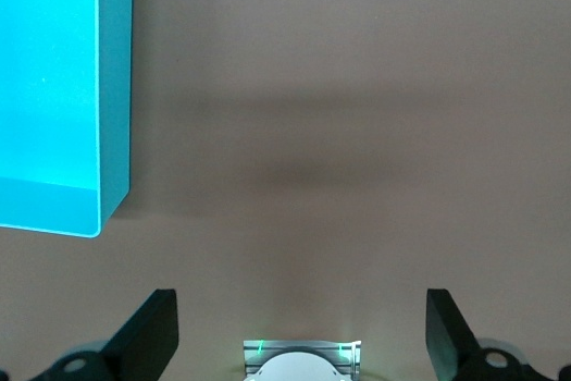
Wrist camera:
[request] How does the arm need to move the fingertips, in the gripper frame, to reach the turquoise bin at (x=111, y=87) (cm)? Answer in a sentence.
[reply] Go 24.8cm to the left, 9.0cm up and 33.9cm forward.
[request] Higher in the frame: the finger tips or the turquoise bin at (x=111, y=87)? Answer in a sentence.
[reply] In the frame, the turquoise bin at (x=111, y=87) appears higher than the finger tips.
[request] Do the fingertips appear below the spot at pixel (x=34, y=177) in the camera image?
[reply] Yes.
